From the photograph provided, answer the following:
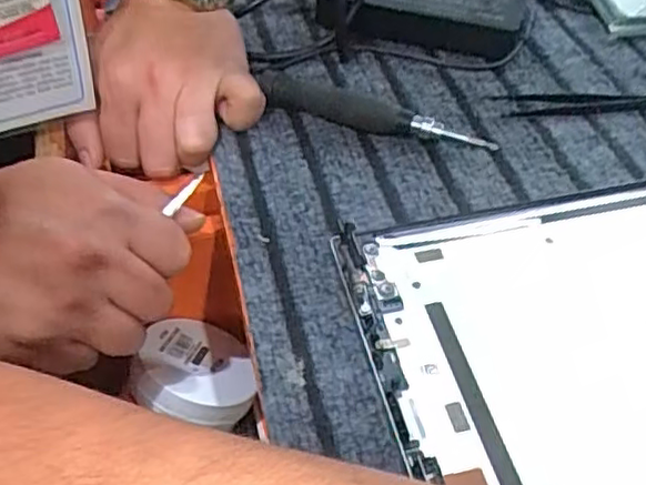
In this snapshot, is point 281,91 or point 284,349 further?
point 281,91

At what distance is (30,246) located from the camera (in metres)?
0.32

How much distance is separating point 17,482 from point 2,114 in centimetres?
25.5

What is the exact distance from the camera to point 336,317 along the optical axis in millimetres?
334

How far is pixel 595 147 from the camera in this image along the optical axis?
422 mm

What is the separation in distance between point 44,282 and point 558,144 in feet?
0.97

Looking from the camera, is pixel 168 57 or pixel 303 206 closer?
pixel 303 206

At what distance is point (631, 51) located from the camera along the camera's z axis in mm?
487

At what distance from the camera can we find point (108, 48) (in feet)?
1.36

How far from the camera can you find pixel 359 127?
432mm

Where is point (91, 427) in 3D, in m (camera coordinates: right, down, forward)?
(-0.075, 0.060, 0.226)

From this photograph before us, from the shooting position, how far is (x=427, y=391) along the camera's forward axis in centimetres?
30.4

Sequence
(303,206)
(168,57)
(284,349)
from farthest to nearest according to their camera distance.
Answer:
(168,57)
(303,206)
(284,349)

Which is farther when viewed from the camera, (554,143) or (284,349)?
(554,143)

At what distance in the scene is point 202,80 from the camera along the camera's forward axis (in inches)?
16.50

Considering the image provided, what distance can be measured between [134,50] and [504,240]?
242 mm

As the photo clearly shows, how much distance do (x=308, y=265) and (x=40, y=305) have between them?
12.8 centimetres

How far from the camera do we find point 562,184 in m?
0.40

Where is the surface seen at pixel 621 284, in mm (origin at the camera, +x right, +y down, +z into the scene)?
(149, 21, 350)

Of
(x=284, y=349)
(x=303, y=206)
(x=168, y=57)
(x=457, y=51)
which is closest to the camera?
(x=284, y=349)

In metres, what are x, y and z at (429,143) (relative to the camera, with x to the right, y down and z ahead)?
(0.062, -0.058, 0.416)

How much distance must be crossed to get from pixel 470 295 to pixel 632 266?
0.09 metres

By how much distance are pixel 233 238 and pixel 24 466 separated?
0.587 feet
